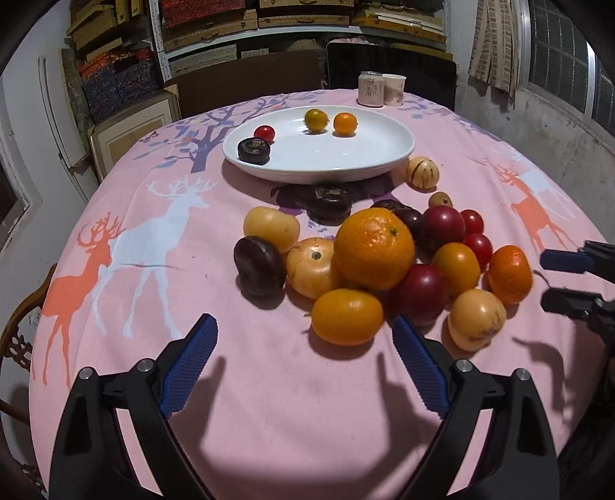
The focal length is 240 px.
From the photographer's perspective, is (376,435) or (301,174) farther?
(301,174)

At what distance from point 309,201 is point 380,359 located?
146mm

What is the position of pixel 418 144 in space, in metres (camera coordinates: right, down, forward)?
(0.185, -0.177, 0.323)

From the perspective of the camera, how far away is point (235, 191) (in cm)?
25.1

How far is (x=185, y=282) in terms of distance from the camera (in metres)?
0.173

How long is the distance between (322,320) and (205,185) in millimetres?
232

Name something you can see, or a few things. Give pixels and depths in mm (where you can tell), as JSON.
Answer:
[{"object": "striped pale melon", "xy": [422, 173], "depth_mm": 227}, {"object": "small orange fruit", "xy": [347, 316], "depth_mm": 119}, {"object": "small brown fruit", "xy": [440, 199], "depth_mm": 192}, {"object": "wooden chair", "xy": [23, 308]}, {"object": "dark fruit", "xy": [254, 151], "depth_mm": 266}, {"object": "white plate", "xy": [384, 164], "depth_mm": 209}]

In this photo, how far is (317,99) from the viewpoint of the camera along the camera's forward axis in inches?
20.28

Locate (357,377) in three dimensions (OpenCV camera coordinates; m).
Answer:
(0.031, 0.073, 0.122)

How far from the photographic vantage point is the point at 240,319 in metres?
0.153

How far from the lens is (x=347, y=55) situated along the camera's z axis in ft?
7.179

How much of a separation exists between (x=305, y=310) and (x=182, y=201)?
19.5cm

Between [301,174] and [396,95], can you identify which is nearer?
[301,174]

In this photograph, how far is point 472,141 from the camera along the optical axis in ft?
1.069

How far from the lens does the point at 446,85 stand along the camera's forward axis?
114.6 centimetres

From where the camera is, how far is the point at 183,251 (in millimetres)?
195

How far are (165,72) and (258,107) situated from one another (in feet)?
3.342

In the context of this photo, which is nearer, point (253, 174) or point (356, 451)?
point (356, 451)
